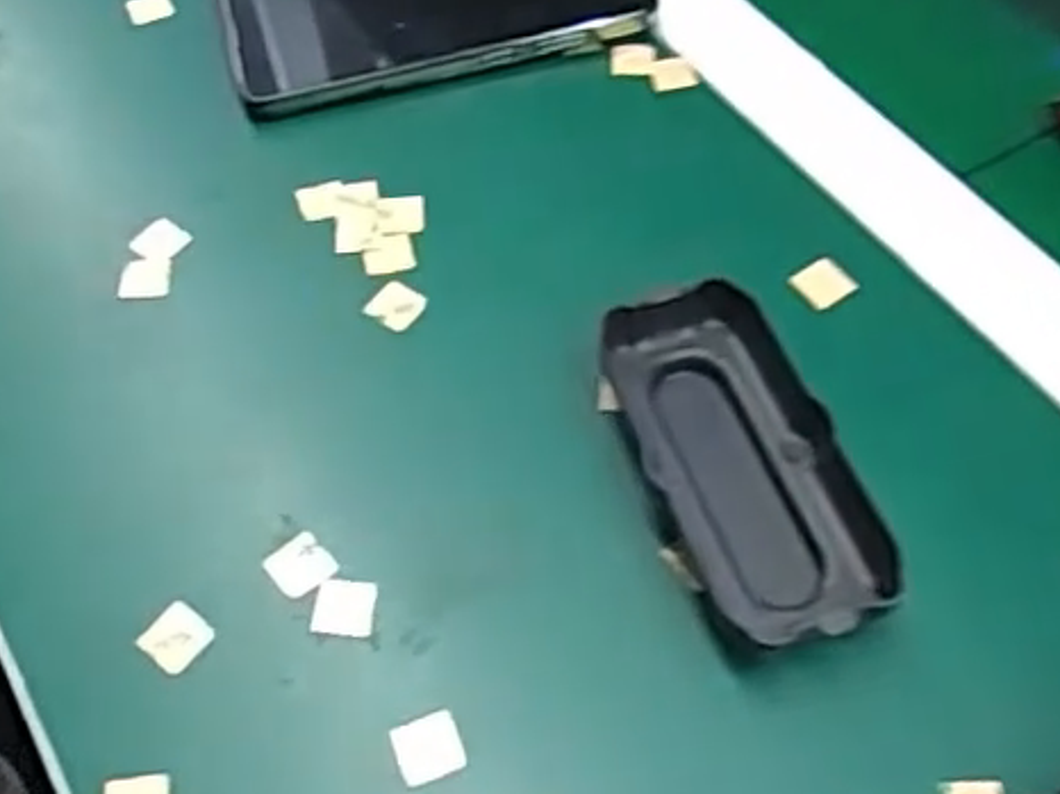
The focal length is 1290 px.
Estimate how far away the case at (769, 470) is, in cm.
37.0
